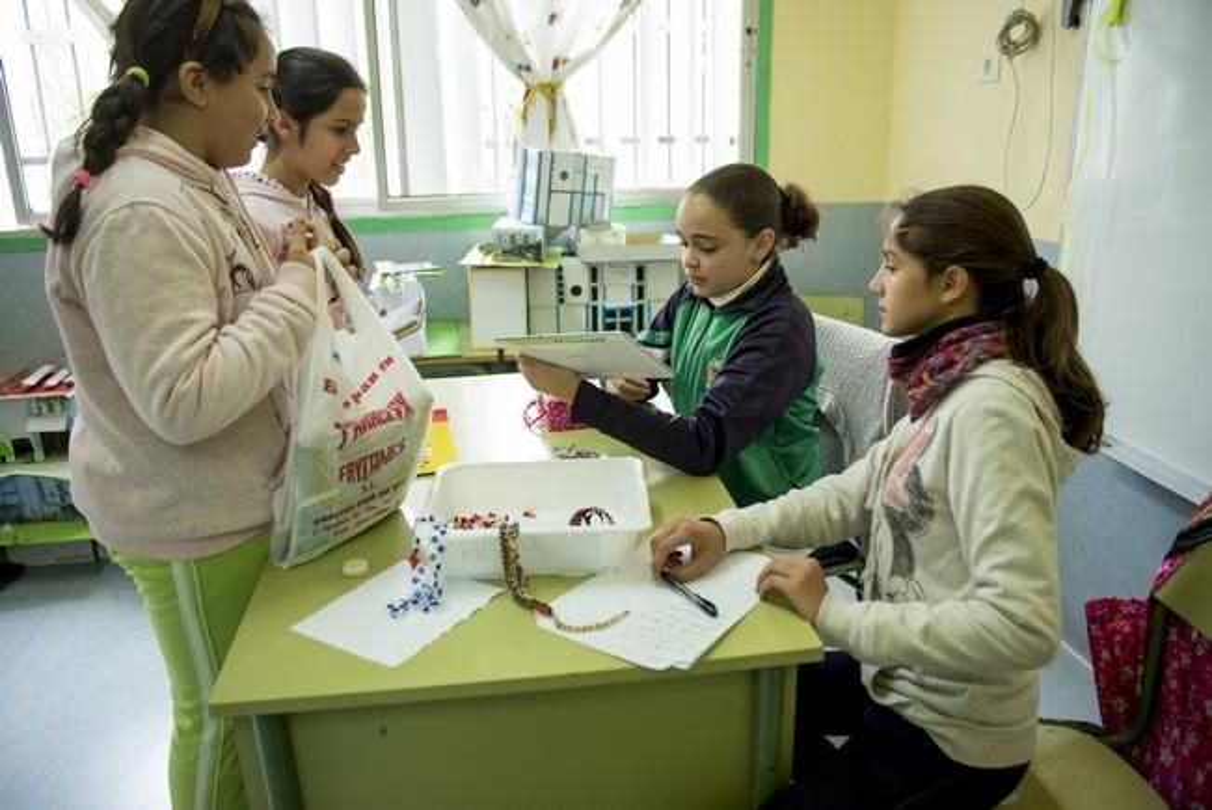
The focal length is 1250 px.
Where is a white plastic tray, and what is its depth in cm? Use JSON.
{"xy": [544, 513], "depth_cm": 196.6}
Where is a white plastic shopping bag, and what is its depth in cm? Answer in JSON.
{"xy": [349, 427], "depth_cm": 175.0}
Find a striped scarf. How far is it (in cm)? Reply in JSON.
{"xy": [942, 358], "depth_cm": 164.2}
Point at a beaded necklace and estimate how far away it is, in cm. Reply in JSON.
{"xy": [525, 594], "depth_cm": 167.3}
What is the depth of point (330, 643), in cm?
159.3
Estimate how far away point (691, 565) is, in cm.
174.3
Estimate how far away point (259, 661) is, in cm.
155.7
